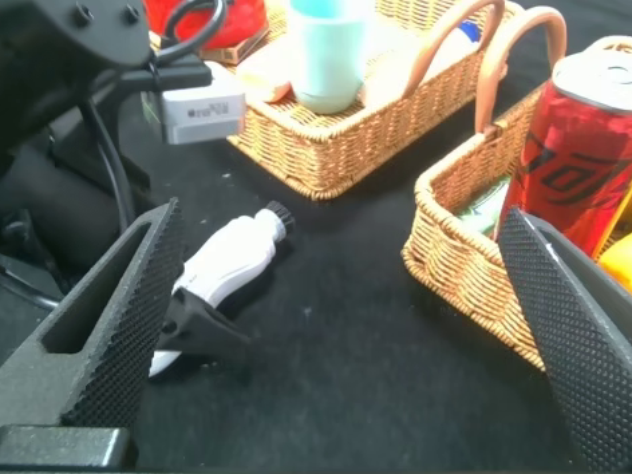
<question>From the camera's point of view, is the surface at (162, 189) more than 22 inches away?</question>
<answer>No</answer>
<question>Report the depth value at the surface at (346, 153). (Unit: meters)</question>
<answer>0.349</answer>
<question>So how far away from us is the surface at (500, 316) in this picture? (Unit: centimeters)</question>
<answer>27.1</answer>
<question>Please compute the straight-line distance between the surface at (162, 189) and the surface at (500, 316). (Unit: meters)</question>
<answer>0.286</answer>
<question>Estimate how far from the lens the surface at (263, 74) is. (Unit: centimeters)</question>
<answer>43.0</answer>
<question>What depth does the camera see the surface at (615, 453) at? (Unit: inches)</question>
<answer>3.1</answer>
